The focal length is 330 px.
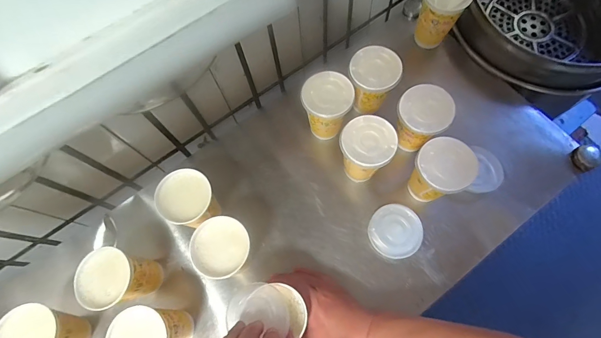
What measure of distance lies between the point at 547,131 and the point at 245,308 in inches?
21.95

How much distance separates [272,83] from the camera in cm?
66.6

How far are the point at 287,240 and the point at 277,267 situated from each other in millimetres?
44

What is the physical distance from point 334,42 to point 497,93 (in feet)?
1.06

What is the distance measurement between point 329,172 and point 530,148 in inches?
13.42

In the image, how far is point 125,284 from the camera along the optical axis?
42.7 cm

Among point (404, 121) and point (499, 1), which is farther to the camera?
point (499, 1)

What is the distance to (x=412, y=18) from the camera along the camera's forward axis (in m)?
0.66

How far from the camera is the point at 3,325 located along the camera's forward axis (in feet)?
1.37

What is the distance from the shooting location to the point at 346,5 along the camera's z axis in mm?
614

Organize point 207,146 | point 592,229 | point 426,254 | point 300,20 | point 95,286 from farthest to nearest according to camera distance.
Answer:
point 592,229
point 207,146
point 300,20
point 426,254
point 95,286

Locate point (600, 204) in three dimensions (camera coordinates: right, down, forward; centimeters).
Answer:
(122.7, 14.6, 136.3)

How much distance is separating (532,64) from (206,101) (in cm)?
55.5

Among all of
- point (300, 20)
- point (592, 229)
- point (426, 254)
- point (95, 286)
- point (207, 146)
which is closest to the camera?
point (95, 286)

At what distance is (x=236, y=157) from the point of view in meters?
0.71

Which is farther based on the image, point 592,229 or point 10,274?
point 592,229

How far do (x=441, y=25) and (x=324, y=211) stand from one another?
1.213 feet

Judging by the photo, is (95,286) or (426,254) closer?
(95,286)

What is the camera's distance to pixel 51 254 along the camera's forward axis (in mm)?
600

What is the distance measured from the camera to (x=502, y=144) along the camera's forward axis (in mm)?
575

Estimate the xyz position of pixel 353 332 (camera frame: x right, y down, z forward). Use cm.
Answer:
(6.5, 20.3, 41.4)

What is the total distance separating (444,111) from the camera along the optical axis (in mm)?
476

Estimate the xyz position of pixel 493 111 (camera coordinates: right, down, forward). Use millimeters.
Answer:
(345, -103, 596)
